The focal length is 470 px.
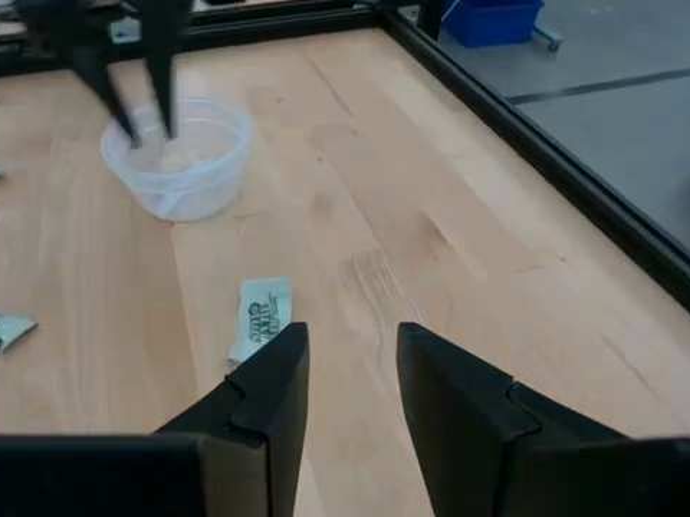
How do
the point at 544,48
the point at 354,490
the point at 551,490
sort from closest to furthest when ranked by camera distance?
the point at 551,490
the point at 354,490
the point at 544,48

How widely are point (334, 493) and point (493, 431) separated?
180mm

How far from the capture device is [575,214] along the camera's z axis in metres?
0.366

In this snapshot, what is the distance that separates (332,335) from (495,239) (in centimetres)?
14.4

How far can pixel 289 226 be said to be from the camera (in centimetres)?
34.0

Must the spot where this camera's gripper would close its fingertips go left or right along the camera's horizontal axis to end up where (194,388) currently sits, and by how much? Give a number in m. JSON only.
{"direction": "left", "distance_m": 0.084}

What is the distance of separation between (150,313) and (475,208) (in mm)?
246

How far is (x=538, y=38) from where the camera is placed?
2588mm

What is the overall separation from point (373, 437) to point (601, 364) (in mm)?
141

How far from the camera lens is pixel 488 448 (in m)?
0.065

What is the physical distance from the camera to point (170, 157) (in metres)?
0.361

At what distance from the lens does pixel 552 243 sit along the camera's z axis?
0.343 meters

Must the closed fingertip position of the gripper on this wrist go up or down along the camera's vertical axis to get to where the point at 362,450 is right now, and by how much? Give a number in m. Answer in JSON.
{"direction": "down", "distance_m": 0.077}

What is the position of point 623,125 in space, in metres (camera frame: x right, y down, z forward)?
(1.163, -0.559, 2.053)

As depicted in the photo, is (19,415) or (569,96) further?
(569,96)

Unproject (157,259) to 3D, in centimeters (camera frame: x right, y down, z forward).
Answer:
(-13.0, 0.0, 31.1)

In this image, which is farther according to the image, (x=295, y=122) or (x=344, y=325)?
(x=295, y=122)

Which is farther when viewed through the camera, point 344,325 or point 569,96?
point 569,96

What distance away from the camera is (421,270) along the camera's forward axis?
1.045 ft

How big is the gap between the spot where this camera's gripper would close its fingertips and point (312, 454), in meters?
0.145

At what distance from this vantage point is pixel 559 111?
6.951ft

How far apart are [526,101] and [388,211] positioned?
208.2cm

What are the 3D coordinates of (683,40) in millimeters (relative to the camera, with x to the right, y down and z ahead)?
(1824, -1181, 2677)

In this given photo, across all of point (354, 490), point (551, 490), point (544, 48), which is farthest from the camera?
point (544, 48)

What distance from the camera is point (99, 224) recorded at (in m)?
0.330

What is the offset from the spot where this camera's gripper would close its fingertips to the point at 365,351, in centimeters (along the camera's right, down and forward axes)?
(1.1, 3.5, 16.3)

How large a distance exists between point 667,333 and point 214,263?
0.285 m
